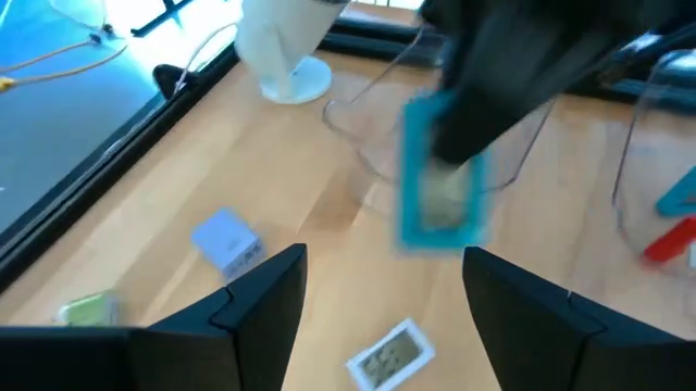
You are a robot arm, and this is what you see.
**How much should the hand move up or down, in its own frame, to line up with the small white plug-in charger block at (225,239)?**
down: 9.2 cm

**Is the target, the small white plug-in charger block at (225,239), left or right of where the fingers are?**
left

